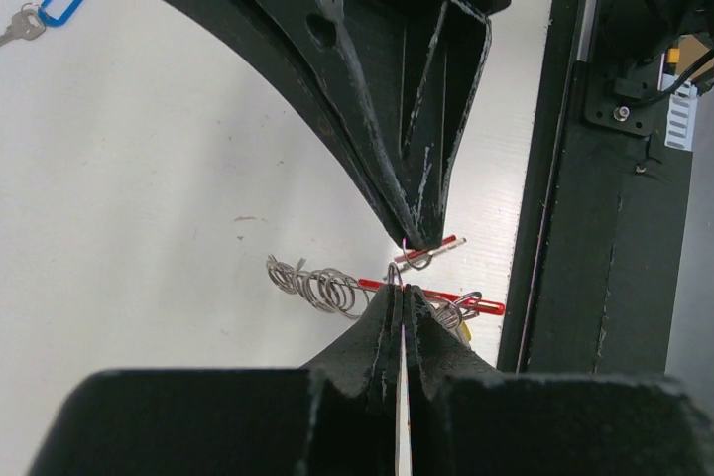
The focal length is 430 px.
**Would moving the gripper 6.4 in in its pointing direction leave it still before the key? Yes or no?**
Yes.

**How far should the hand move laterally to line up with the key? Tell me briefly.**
12.6 in to the left or so.

